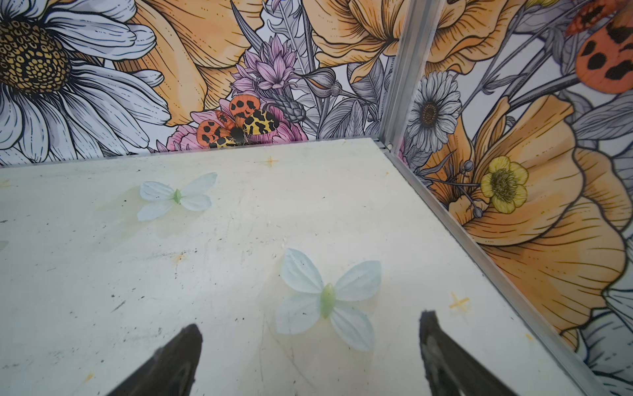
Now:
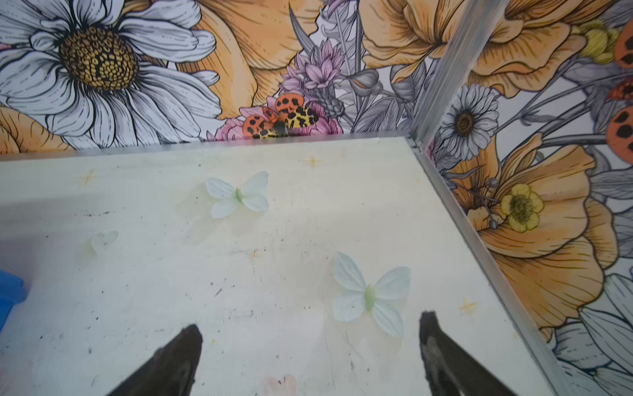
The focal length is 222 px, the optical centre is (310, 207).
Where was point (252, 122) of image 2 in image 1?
[207, 128]
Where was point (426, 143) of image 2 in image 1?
[396, 145]
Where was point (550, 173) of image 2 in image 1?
[526, 135]
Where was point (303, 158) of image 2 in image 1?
[259, 160]
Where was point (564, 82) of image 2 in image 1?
[517, 38]
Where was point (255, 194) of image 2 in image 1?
[198, 194]
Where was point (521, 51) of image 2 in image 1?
[469, 26]
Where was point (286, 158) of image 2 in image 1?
[240, 160]
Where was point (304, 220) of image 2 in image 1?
[252, 217]
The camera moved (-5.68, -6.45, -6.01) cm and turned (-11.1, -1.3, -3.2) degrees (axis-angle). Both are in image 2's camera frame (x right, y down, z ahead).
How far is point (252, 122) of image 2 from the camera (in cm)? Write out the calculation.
In image 1: (207, 128)
Lens distortion: small
With the camera's turn undone = (207, 128) rotated by (11.1, 1.3, 3.2) degrees = (210, 70)
Shift in y = 70 - 122 = -52 px
Pixels from centre = 70 - 207 = -137 px
Depth = (focal length × move down - pixels from centre × move ahead) / shift = (222 × (-6.45) - (-137) × (-6.01)) / (-52) = (-1431.9 - 823.37) / (-52) = -2255.27 / (-52) = 43.4 cm
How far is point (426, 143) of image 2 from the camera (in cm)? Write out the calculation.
In image 1: (396, 145)
Lens distortion: small
With the camera's turn undone = (396, 145) rotated by (11.1, 1.3, 3.2) degrees = (414, 100)
Shift in y = 100 - 143 = -43 px
Pixels from centre = 100 - 207 = -107 px
Depth = (focal length × move down - pixels from centre × move ahead) / shift = (222 × (-6.45) - (-107) × (-6.01)) / (-43) = (-1431.9 - 643.07) / (-43) = -2074.97 / (-43) = 48.3 cm
